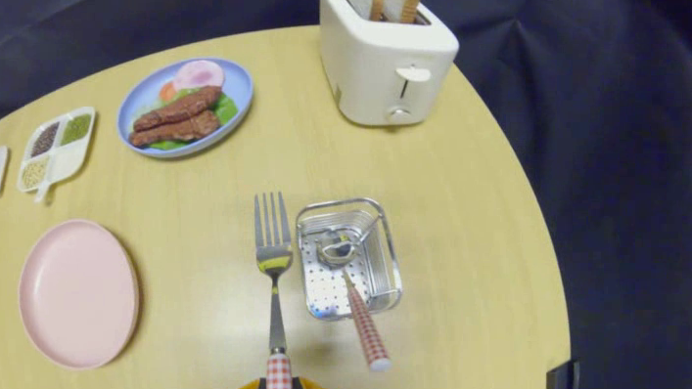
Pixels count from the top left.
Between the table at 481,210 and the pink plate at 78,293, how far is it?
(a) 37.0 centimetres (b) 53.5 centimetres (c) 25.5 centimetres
(b)
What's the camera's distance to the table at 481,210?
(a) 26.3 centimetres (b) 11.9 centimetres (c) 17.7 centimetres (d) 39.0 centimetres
(d)
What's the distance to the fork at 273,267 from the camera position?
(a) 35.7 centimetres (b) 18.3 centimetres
(b)
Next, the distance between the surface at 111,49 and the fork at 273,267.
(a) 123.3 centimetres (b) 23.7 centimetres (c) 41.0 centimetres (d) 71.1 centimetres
(d)
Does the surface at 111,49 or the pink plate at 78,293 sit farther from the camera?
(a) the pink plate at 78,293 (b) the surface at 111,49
(b)
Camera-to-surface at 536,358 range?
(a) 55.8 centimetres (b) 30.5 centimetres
(b)
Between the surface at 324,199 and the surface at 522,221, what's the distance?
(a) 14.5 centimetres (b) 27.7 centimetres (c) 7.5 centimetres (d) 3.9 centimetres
(b)
